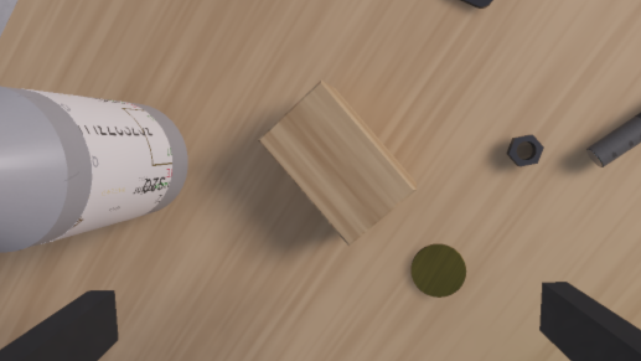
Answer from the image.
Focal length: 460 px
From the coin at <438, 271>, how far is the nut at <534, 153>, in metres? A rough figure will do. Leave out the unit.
0.07
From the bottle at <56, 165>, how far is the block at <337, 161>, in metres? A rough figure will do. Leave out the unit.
0.10
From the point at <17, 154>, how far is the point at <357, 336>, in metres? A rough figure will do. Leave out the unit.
0.16
